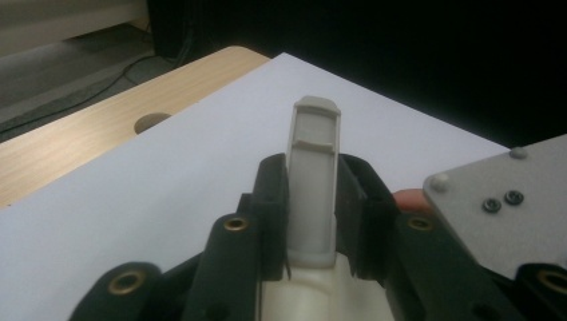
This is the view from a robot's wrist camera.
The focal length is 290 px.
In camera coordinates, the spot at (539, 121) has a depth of 53 cm.
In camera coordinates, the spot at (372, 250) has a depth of 8 cm.
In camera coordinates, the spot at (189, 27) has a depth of 129 cm.
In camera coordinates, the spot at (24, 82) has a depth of 135 cm.
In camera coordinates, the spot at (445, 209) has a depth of 9 cm.
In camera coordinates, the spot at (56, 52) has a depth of 156 cm.
